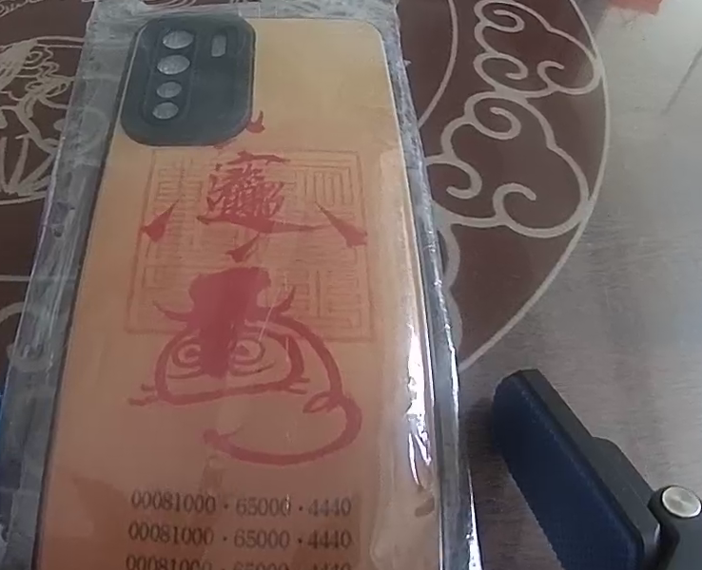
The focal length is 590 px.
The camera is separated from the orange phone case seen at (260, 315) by 0.098 m.
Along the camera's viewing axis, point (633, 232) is 0.154 m out.
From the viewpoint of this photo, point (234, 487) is 0.084 m away.
